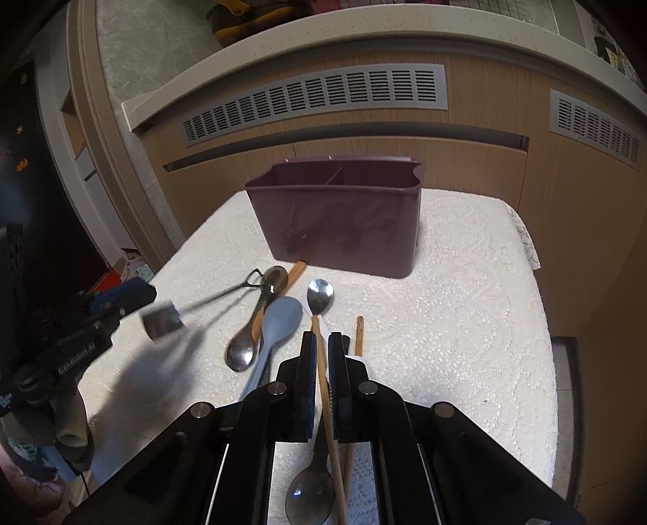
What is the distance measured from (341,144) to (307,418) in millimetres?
444

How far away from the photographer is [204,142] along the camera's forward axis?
486mm

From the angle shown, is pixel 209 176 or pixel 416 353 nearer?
pixel 416 353

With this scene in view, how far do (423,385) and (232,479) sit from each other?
0.553 ft

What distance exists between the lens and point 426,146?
1.162 feet

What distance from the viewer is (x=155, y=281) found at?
0.34 meters

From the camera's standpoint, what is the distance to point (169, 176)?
60.0 cm

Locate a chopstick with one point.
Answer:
[322,376]

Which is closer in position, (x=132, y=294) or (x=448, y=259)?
(x=132, y=294)

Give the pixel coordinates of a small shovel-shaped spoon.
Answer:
[162, 321]

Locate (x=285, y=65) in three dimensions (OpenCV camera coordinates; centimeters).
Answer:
(-6.4, -36.9, 32.0)

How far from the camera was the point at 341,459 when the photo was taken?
140 mm

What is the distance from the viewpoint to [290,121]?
40.2 cm

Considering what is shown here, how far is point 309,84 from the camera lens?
0.34 metres

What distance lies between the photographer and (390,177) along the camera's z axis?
0.834ft

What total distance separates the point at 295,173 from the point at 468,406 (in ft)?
1.02

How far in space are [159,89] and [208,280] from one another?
0.51 metres

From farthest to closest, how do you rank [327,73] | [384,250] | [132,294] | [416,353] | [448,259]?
[327,73] → [448,259] → [384,250] → [416,353] → [132,294]

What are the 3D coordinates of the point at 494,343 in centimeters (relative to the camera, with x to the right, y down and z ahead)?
(15.5, 6.2, 17.7)
